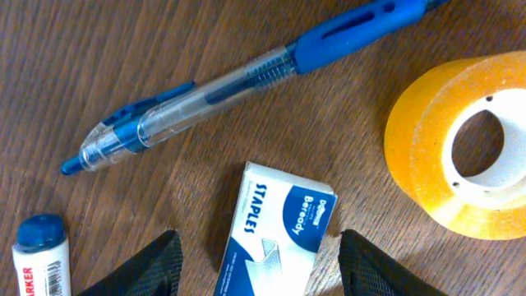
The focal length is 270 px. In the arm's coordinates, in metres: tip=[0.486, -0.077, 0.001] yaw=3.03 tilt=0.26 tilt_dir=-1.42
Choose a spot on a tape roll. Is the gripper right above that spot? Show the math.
Tape roll: pixel (475, 204)
Spot straight below the gripper: (260, 243)
Offset right in the image ≈ 0.066 m
Offset up in the image ≈ 0.019 m
Image right, in the arm's axes = (cos(yaw), sin(yaw)) = (cos(3.03), sin(3.03)) = (-0.994, 0.111)
Image up, in the arm's axes = (-sin(yaw), cos(yaw)) = (-0.111, -0.994)
Move = offset right × image right + offset up × image up = 0.066 × (-0.994, 0.111) + 0.019 × (-0.111, -0.994) = (-0.068, -0.012) m
Goal = tip + move = (0.486, -0.077) + (-0.068, -0.012) = (0.418, -0.089) m
Distance to move = √((-0.068)² + (-0.012)²) = 0.069 m
Lined up (within 0.02 m)? 0.069 ≥ 0.02, so no
